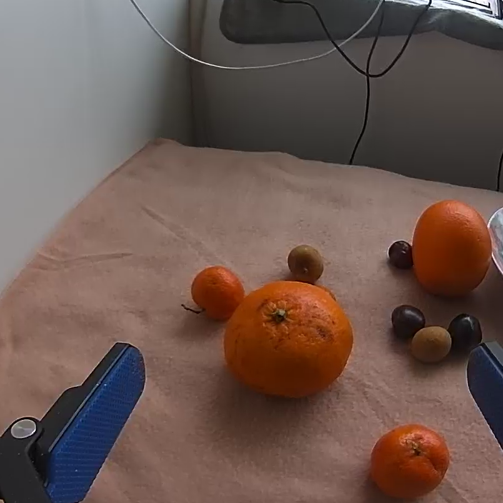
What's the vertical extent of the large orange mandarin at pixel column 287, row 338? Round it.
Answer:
5 cm
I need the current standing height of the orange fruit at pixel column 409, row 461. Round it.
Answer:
3 cm
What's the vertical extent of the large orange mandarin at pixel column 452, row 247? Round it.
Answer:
6 cm
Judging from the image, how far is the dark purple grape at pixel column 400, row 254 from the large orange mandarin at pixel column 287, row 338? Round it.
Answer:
15 cm
